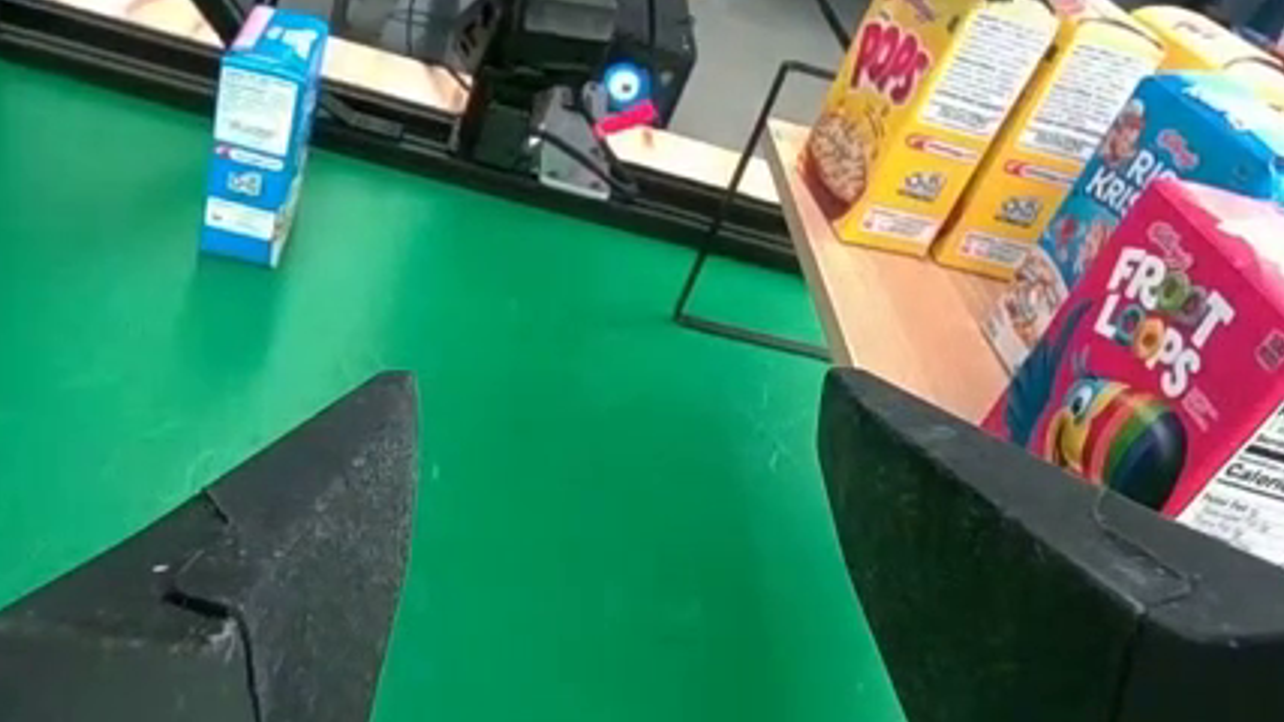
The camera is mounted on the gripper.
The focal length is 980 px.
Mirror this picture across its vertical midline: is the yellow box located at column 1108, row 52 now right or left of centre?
left

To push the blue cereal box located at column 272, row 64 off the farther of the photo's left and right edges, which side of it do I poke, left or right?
left

